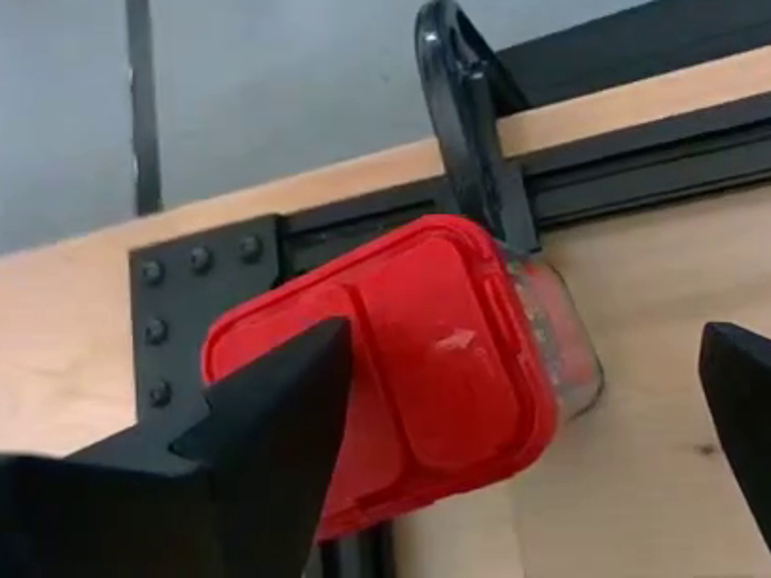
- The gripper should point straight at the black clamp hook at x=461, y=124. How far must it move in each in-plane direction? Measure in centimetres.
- 0.9 centimeters to the left; 2.9 centimeters up
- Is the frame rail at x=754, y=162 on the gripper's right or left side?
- Right
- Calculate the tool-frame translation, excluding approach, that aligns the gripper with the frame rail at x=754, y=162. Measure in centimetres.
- 6.6 centimeters to the right; 2.2 centimeters up
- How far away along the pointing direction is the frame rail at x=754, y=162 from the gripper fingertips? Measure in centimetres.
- 5.7 centimeters
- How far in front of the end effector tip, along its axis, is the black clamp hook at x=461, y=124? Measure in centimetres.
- 6.7 centimeters
